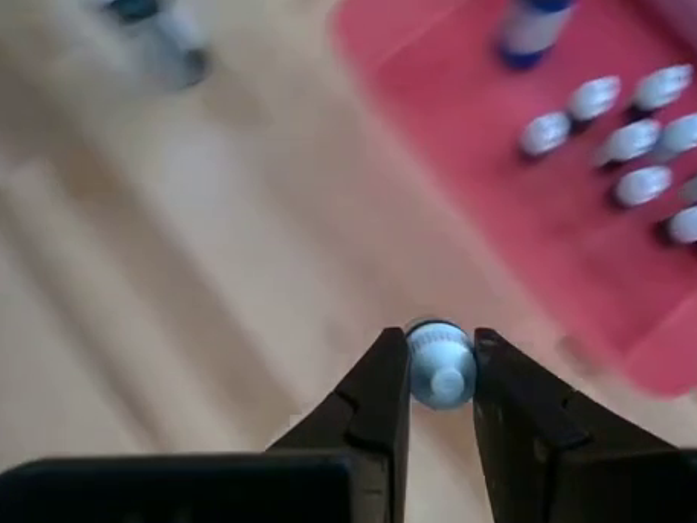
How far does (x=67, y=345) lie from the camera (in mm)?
313

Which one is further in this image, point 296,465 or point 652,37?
point 652,37

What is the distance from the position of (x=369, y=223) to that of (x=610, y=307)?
152mm

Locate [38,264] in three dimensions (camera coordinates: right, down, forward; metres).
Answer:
(-0.189, 0.002, 0.322)

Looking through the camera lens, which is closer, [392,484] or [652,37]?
[392,484]

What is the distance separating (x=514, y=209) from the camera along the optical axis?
11.52 inches

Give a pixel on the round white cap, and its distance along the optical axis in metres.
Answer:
(436, 368), 0.095 metres

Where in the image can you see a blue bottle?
[531, 22]

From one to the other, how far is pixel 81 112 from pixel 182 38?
9.2cm

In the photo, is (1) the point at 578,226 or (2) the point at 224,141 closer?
(1) the point at 578,226

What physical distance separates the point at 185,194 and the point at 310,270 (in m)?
0.09

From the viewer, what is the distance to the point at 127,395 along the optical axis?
0.998ft

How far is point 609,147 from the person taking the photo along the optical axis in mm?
269

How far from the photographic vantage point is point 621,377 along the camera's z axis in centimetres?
26.6

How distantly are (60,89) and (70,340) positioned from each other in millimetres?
162

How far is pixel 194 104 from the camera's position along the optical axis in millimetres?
326

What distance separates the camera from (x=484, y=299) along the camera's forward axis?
0.29 metres

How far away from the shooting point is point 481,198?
29.6 cm

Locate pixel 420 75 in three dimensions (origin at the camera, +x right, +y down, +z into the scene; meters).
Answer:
(0.046, -0.118, 0.311)
